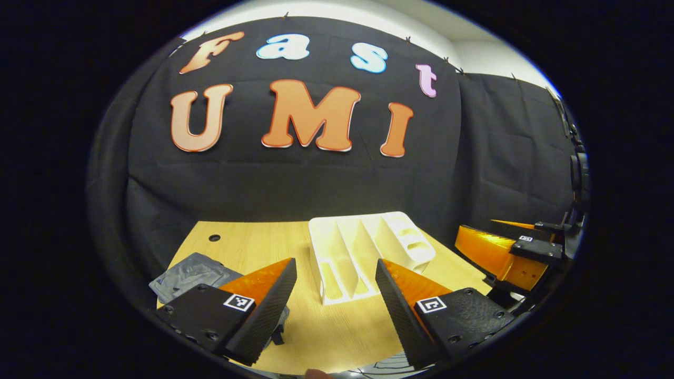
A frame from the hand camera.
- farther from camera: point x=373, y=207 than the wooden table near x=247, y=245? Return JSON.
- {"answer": true}
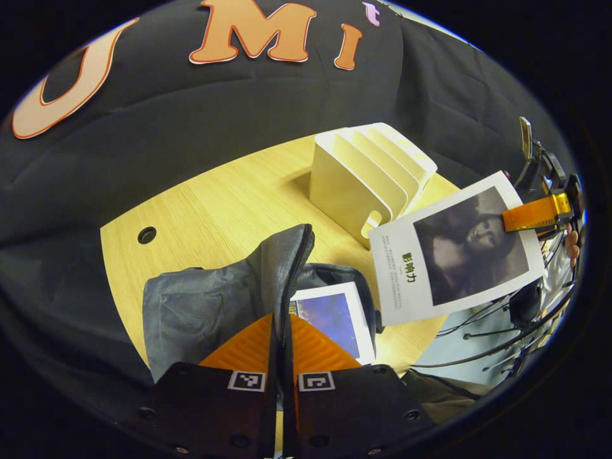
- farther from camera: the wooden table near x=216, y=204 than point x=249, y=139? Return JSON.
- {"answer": false}
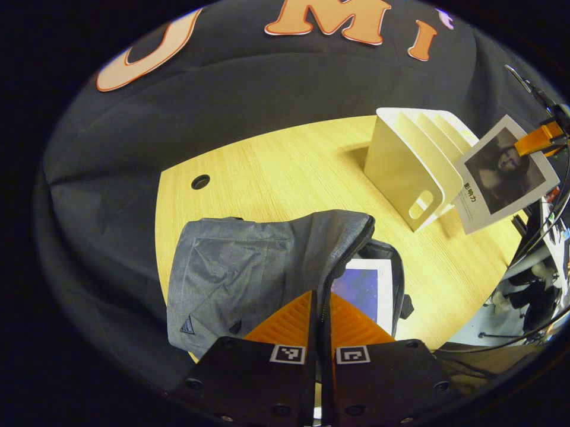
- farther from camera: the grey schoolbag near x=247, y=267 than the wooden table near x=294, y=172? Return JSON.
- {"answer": false}
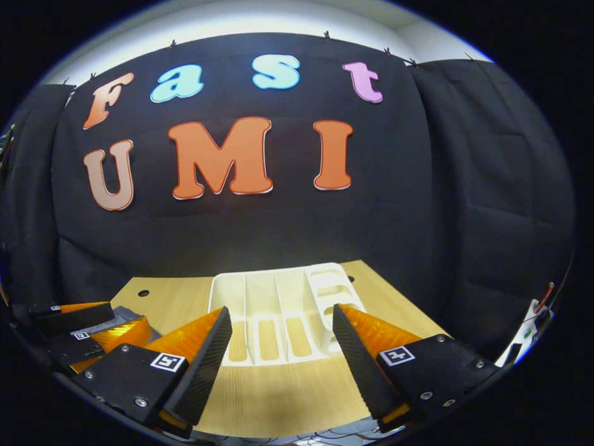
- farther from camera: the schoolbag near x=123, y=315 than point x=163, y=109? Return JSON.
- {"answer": false}
